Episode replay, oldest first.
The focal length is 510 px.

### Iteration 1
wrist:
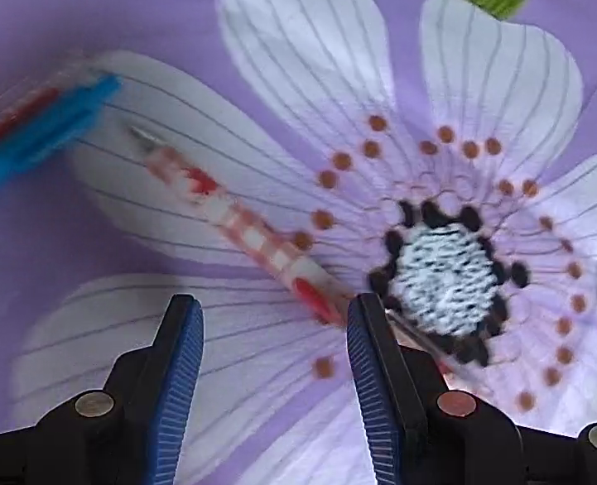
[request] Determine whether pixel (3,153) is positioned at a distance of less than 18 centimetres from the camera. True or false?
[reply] True.
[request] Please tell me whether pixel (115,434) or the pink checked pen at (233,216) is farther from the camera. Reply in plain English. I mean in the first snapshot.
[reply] Out of pixel (115,434) and the pink checked pen at (233,216), the one further from the camera is the pink checked pen at (233,216).
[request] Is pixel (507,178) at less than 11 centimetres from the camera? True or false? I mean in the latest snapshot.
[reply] False.

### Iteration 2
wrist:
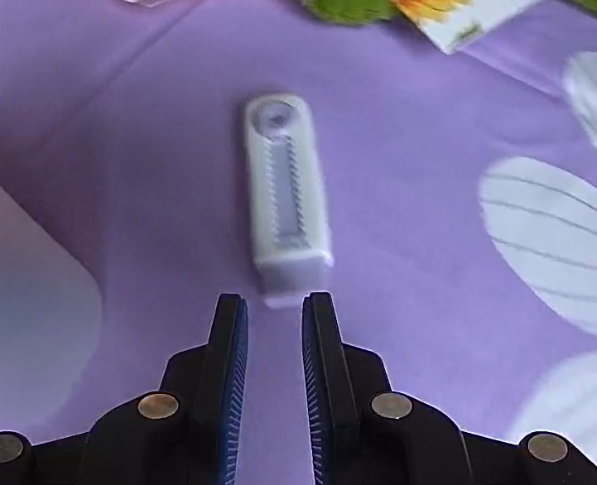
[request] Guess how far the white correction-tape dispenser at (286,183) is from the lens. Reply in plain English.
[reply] Looking through the camera, the white correction-tape dispenser at (286,183) is about 16.7 centimetres away.
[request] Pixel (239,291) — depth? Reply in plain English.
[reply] In this image, the depth of pixel (239,291) is roughly 16.7 centimetres.
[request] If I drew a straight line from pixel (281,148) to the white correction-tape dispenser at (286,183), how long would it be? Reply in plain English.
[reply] As the crow flies, pixel (281,148) to the white correction-tape dispenser at (286,183) is 1.4 centimetres.
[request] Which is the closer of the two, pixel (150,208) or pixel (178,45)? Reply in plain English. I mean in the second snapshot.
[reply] In the depth comparison of pixel (150,208) and pixel (178,45), the closer one is pixel (150,208).
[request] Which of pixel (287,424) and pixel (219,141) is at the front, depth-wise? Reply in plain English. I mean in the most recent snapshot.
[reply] Pixel (287,424) and pixel (219,141) differ in depth, and the closer of them is pixel (287,424).
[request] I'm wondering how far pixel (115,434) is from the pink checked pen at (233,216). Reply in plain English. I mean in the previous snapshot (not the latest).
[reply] The actual distance between the pink checked pen at (233,216) and pixel (115,434) is close to 8.1 centimetres.
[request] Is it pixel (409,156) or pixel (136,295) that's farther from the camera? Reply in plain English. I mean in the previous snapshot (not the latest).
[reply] For pixel (409,156) versus pixel (136,295), the deeper object is pixel (409,156).
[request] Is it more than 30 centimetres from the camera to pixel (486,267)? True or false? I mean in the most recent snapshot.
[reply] False.
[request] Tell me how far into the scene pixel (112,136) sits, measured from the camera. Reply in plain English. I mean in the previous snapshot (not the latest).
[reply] The depth of pixel (112,136) is 14.9 centimetres.
